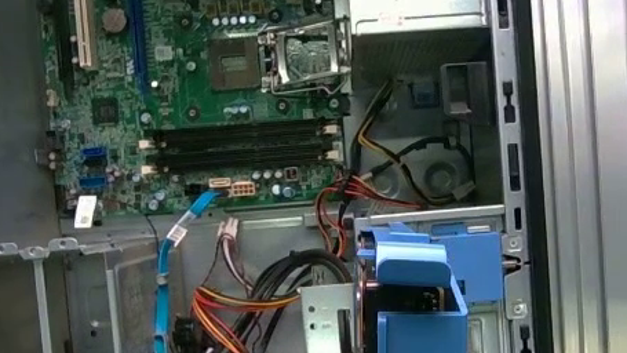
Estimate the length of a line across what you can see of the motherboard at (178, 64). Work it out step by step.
Physical span ≈ 23.7 cm
Opposite edges: (46, 70), (333, 57)
Span in the image = sqrt((333 - 46)^2 + (70 - 57)^2) = 287 px
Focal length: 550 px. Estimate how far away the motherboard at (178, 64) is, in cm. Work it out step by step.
Depth = focal length * physical span / span in the image = 550 * 23.7 / 287 = 45.4 cm
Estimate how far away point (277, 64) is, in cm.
44.4
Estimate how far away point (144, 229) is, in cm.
45.5
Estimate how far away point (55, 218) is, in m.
0.448
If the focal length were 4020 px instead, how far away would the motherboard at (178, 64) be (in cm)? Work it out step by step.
Depth = focal length * physical span / span in the image = 4020 * 23.7 / 287 = 332.0 cm
